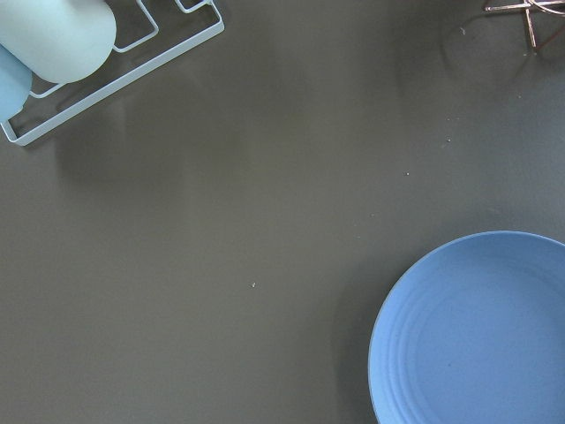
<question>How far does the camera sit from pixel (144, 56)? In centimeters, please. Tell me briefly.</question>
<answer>In this image, the depth of pixel (144, 56) is roughly 39.0 centimeters.</answer>
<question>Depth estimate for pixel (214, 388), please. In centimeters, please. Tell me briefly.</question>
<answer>Along the camera's viewing axis, pixel (214, 388) is 36.1 centimeters out.</answer>
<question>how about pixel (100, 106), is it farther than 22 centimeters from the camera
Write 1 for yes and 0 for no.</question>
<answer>1</answer>
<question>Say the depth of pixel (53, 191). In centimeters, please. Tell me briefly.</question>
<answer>The distance between the lens and pixel (53, 191) is 38.3 centimeters.</answer>
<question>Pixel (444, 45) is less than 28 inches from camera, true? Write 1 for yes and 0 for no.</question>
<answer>1</answer>
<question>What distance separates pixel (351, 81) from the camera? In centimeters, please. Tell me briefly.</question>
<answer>The z-distance from the camera to pixel (351, 81) is 38.3 centimeters.</answer>
